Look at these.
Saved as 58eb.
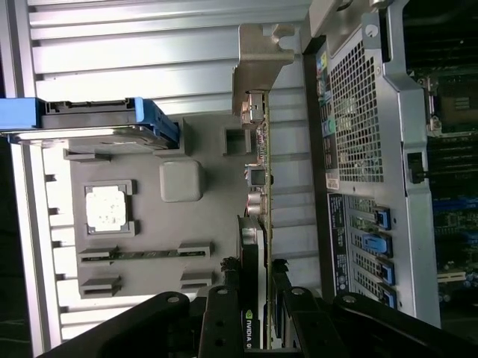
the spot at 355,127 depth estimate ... 25.2cm
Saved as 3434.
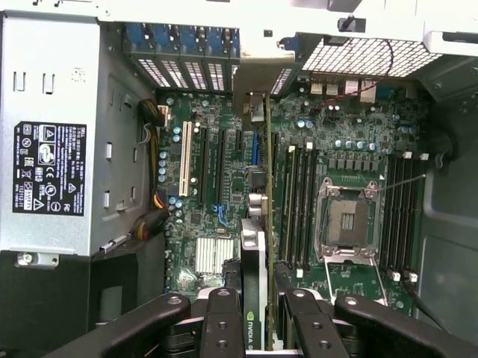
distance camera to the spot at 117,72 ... 23.6cm
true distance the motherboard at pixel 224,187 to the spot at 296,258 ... 12.0cm
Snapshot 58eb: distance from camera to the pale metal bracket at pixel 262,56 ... 12.1cm
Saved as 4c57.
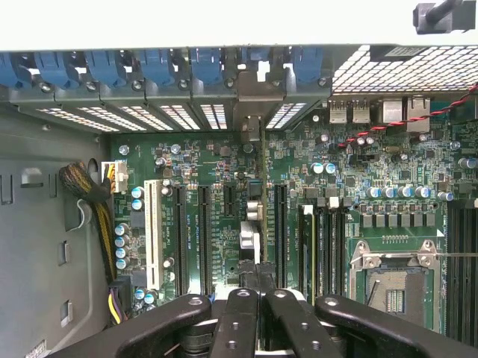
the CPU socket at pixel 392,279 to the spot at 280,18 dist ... 23.2cm
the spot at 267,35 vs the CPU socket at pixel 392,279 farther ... the CPU socket at pixel 392,279
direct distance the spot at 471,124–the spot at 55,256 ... 32.3cm
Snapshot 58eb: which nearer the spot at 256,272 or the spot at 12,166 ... the spot at 256,272
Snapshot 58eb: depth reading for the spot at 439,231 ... 34.1cm
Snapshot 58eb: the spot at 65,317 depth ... 35.4cm
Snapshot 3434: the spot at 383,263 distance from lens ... 35.4cm
